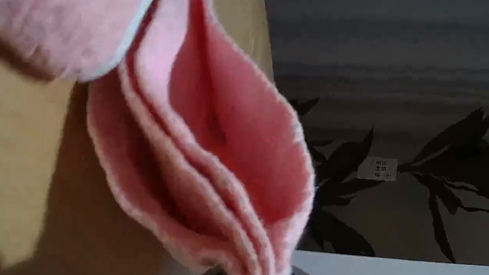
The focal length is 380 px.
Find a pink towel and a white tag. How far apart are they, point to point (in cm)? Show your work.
Pink towel: at (240, 136), depth ≈ 13.7 cm
White tag: at (378, 168), depth ≈ 119.8 cm
Offset in the image plane ≈ 38.3 cm
Depth offset = 119.8 - 13.7 = 106.1 cm
Straight-line distance = √(offset in the image plane² + depth offset²) = √(38.3² + 106.1²) = 112.8 cm
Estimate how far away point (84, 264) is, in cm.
13.3
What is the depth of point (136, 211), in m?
0.121
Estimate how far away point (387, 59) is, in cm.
113.9
